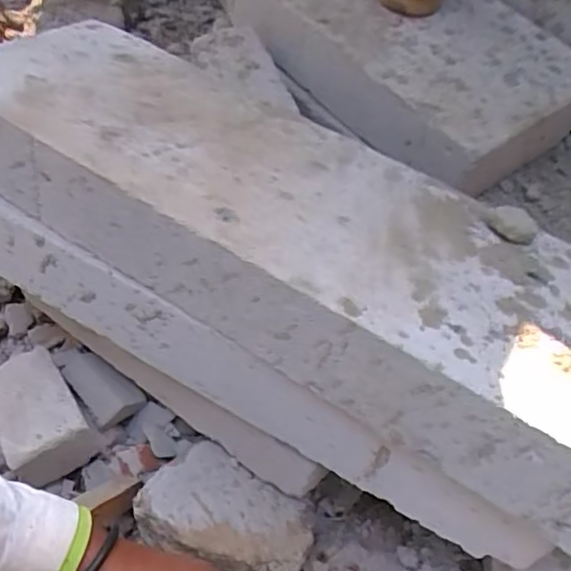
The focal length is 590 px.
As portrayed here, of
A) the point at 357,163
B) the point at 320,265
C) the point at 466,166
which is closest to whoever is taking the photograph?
the point at 320,265

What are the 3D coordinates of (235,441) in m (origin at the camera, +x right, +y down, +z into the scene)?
(-0.045, 0.140, 0.510)

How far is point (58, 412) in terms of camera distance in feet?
1.671

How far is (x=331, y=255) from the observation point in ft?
1.316

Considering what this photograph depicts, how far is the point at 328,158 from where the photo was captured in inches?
19.74

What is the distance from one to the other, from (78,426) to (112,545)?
0.683 ft

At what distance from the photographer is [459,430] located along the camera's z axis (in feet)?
1.155

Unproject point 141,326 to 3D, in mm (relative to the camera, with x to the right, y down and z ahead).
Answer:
(-118, 35, 471)

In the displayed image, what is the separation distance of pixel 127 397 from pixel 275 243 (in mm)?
262

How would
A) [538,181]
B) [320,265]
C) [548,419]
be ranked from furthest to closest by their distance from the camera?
[538,181] > [320,265] > [548,419]

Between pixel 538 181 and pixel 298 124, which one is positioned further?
pixel 538 181

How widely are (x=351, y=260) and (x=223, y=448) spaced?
23.3 centimetres

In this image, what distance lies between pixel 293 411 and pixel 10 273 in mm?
293

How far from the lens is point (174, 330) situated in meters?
0.454

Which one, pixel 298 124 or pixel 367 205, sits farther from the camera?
pixel 298 124

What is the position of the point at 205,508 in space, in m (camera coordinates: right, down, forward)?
(-0.070, 0.195, 0.487)

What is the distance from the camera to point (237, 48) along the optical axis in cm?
71.8

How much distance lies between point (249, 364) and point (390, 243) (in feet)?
0.426

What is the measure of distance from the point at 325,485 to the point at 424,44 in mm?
480

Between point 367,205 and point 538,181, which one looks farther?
point 538,181

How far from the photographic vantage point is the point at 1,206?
1.631 feet

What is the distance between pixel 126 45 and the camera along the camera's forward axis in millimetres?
597

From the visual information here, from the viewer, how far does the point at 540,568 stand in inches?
18.72
